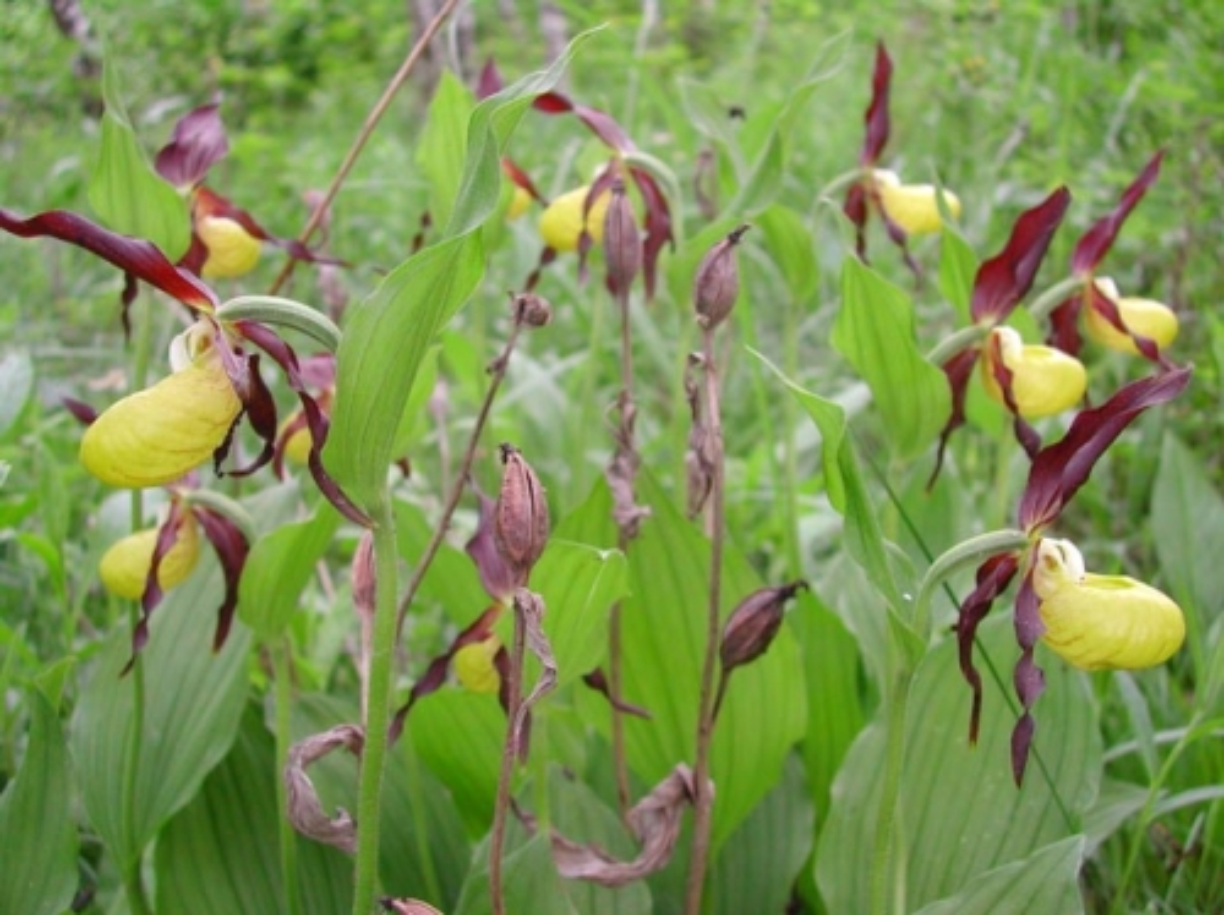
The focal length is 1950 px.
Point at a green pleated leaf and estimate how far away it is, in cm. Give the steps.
Location: (419, 304)
Opposite edges: (341, 485), (576, 40)
Size in pixels = sqrt((576 - 341)**2 + (485 - 40)**2) = 503 px
Real size ~ 9.4 cm
Distance from the camera = focal length * real size / size in pixels = 1950 * 9.4 / 503 = 36.4 cm
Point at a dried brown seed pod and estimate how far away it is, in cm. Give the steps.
Location: (520, 517)
Opposite edges: (512, 446), (522, 585)
Size in pixels = sqrt((522 - 512)**2 + (585 - 446)**2) = 139 px
Real size ~ 2.7 cm
Distance from the camera = focal length * real size / size in pixels = 1950 * 2.7 / 139 = 37.9 cm
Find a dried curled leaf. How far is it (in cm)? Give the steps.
Location: (645, 828)
Opposite edges: (571, 879), (711, 784)
Size in pixels = sqrt((711 - 571)**2 + (879 - 784)**2) = 169 px
Real size ~ 3.8 cm
Distance from the camera = focal length * real size / size in pixels = 1950 * 3.8 / 169 = 43.8 cm
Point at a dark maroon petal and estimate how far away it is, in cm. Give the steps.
Location: (312, 417)
Opposite edges: (260, 324), (365, 527)
Size in pixels = sqrt((365 - 260)**2 + (527 - 324)**2) = 229 px
Real size ~ 4.6 cm
Distance from the camera = focal length * real size / size in pixels = 1950 * 4.6 / 229 = 39.2 cm
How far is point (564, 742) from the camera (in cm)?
50.8
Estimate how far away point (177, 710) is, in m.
0.508
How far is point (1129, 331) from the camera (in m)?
0.530
